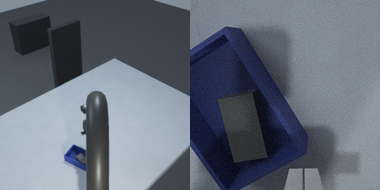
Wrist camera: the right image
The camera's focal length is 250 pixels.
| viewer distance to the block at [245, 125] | 212 mm. |
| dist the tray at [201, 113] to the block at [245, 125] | 50 mm. |
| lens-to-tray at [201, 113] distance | 235 mm. |
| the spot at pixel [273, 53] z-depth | 217 mm. |
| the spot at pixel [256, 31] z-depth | 215 mm. |
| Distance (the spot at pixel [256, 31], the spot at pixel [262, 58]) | 23 mm. |
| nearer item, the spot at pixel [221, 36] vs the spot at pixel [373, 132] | The spot at pixel [221, 36]. |
